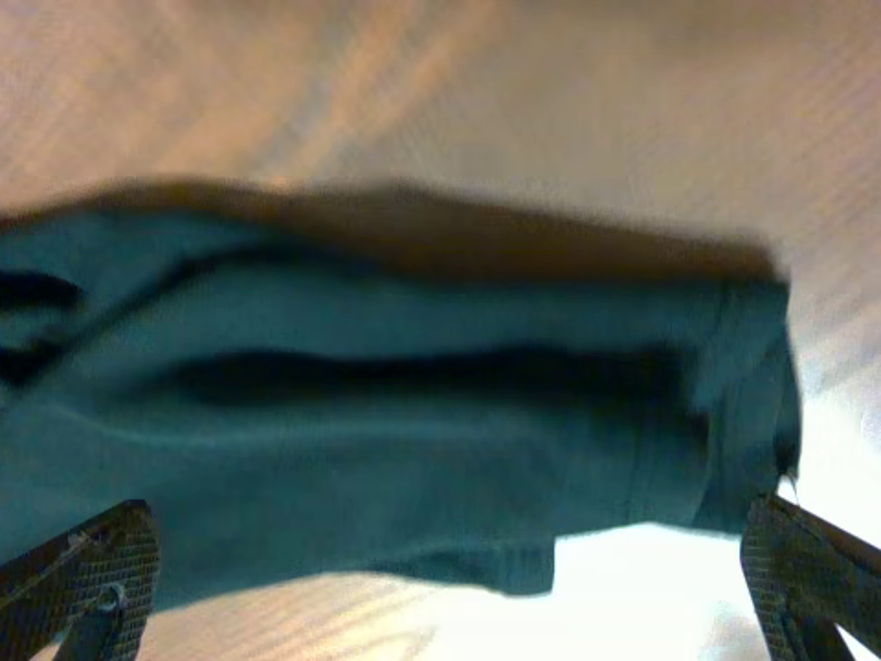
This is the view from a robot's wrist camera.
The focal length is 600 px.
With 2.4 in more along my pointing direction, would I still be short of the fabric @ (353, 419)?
Yep.
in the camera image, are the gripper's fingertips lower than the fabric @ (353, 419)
Yep.
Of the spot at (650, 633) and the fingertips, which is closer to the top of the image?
The fingertips are nearer the top of the image than the spot at (650, 633).
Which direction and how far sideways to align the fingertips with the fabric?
1.3 in left to line up with the fabric.
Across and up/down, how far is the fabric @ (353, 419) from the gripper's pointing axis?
You'd move 1.3 in left and 1.9 in down.
